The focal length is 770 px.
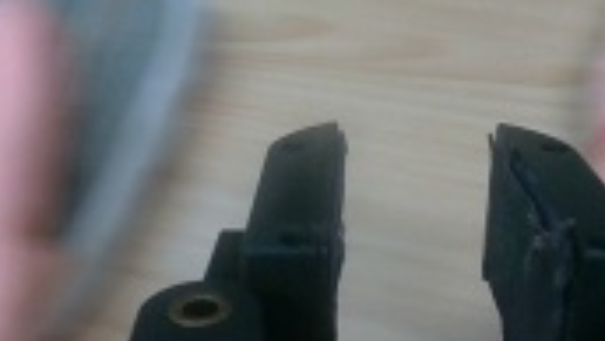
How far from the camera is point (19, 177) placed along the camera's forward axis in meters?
0.168

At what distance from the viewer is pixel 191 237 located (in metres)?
0.208

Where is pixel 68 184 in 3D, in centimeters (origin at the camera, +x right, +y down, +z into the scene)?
(-5.8, 0.3, 19.3)

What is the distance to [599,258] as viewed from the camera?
0.241ft

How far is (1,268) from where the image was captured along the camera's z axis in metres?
0.159

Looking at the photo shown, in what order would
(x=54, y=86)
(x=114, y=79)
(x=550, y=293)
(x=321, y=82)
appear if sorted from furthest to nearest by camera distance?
(x=321, y=82) → (x=114, y=79) → (x=54, y=86) → (x=550, y=293)

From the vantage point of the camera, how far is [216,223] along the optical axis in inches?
8.27

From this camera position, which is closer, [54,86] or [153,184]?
[54,86]

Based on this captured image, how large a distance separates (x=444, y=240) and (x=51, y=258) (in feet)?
0.322

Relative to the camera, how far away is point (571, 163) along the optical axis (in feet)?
0.307

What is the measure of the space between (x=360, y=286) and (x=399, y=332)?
16 millimetres

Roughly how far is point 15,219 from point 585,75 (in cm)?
16.5

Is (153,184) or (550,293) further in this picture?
(153,184)

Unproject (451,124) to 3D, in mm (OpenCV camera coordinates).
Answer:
(44, -13, 222)

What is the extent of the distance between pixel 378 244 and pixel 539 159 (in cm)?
11.1

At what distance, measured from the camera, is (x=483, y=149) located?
217mm

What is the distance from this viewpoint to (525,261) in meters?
0.086

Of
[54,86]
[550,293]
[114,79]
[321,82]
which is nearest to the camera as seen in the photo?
[550,293]

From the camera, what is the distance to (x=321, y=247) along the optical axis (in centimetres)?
7.9

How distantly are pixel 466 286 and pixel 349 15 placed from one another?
10.0 cm

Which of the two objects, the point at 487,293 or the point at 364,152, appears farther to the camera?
the point at 364,152

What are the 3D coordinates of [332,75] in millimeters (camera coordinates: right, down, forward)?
(10, -29, 235)
